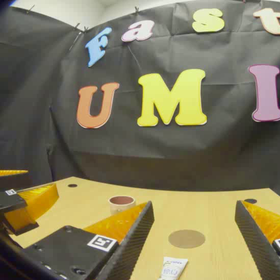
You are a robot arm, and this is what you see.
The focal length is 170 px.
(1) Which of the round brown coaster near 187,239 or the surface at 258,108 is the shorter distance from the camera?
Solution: The round brown coaster near 187,239
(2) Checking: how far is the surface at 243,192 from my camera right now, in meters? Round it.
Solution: 0.60 meters
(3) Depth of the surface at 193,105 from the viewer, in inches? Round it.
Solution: 29 inches
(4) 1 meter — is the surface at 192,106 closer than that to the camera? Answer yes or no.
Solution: Yes
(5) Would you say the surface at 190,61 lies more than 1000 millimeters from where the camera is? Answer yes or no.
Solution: No
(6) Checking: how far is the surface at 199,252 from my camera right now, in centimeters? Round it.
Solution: 28 centimeters
